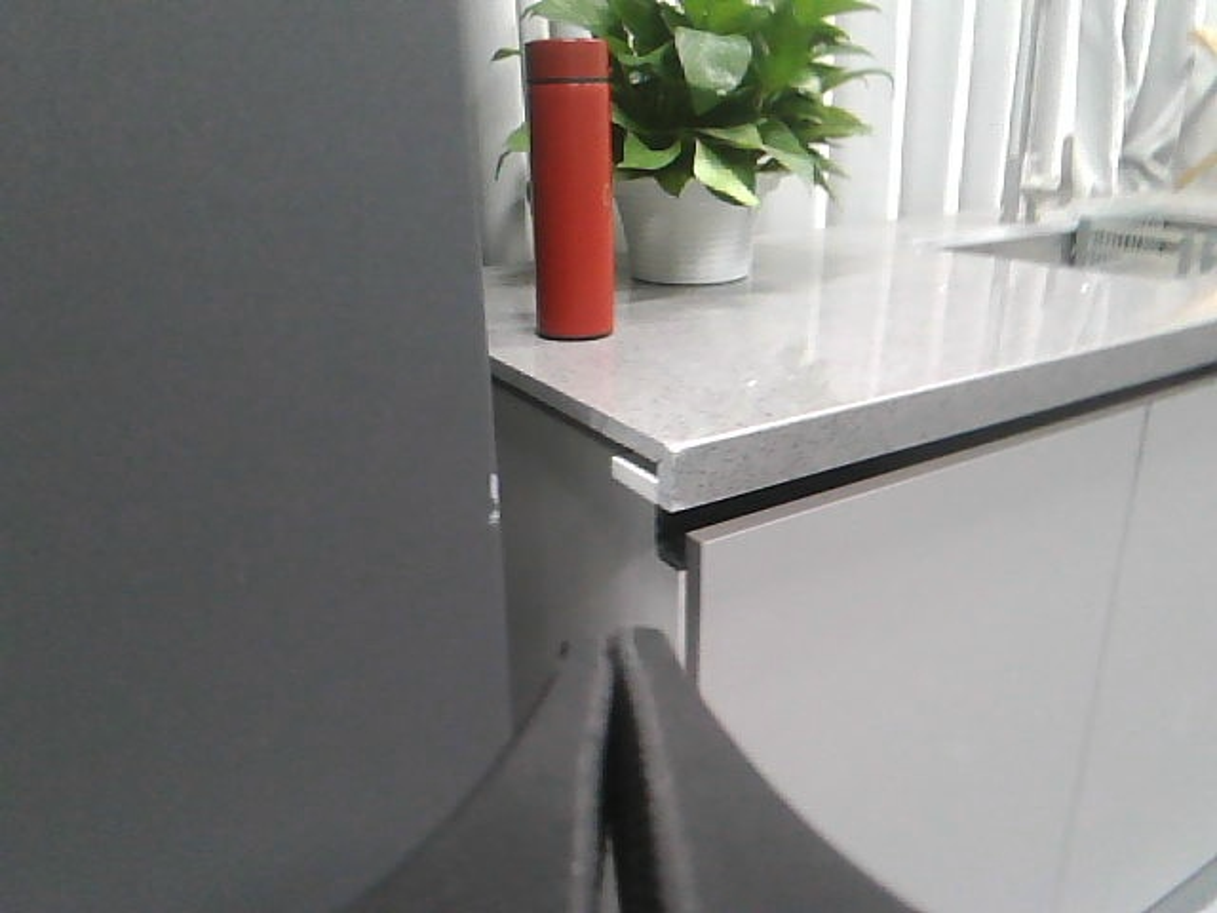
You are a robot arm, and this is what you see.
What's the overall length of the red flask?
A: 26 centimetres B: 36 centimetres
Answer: A
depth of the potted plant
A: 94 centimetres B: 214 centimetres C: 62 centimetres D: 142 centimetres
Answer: A
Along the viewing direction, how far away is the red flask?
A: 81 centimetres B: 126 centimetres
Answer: A
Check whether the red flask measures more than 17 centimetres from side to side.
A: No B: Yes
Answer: A
